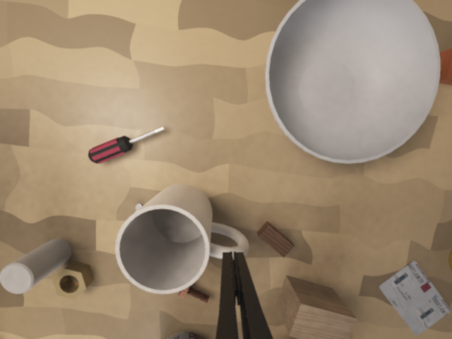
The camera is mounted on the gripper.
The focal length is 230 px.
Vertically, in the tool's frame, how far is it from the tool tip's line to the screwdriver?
0.063 m up

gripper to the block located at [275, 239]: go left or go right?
right

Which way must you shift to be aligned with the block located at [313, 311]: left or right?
right

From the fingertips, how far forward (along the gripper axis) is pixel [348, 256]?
0.110 m

